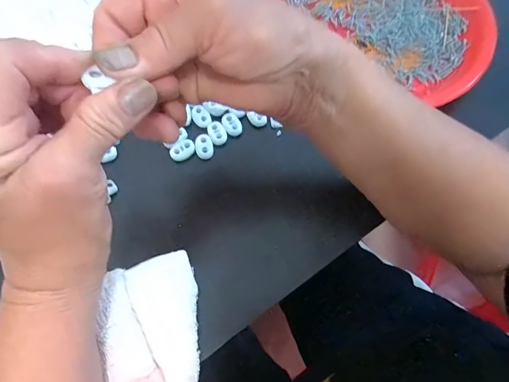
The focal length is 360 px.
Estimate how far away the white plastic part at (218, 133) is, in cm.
31.5
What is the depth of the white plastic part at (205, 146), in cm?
31.2
